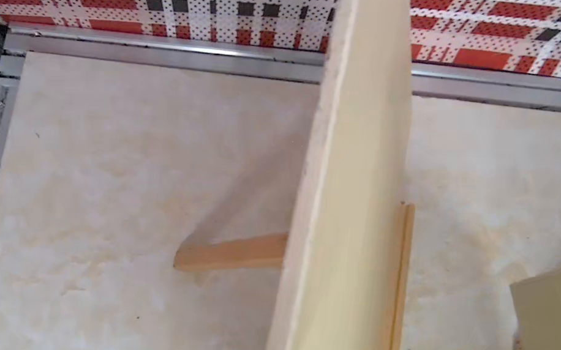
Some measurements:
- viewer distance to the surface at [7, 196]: 429 mm.
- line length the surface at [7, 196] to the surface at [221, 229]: 244 mm.
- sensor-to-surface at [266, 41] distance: 568 mm.
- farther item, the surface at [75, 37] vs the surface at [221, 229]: The surface at [75, 37].
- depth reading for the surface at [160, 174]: 463 mm.
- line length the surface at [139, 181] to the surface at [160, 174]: 25 mm.
